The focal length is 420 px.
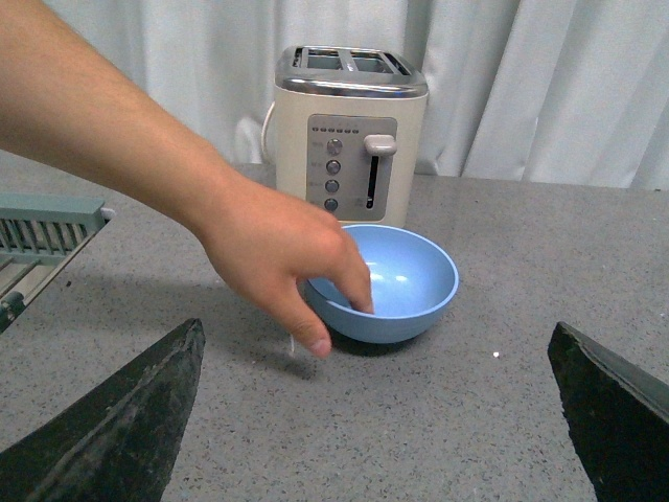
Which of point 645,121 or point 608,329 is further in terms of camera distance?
point 645,121

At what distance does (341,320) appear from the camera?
0.33 meters

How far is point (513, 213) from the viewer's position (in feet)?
1.99

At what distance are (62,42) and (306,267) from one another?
17.0 cm

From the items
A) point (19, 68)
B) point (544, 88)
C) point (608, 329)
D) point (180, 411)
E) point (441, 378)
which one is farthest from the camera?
point (544, 88)

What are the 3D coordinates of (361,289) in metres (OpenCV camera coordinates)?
(0.019, 0.023, 0.298)

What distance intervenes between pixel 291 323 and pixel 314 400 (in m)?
0.08

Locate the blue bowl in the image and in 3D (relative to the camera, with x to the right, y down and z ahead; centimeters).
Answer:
(402, 278), at (7.0, 2.2, 42.3)

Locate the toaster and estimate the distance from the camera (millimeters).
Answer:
[350, 136], 408 millimeters

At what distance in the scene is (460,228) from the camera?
558 mm

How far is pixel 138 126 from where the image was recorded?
215 millimetres

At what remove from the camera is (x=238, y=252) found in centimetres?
24.1

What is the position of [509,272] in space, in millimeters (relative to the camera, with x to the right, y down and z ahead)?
(200, 17, 475)

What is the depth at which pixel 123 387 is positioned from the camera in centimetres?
7.3

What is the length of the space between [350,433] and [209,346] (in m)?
0.14

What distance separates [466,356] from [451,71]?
42.9 centimetres

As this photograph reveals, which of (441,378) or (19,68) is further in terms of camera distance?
(441,378)

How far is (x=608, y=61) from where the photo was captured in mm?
591

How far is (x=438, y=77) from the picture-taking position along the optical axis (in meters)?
0.60
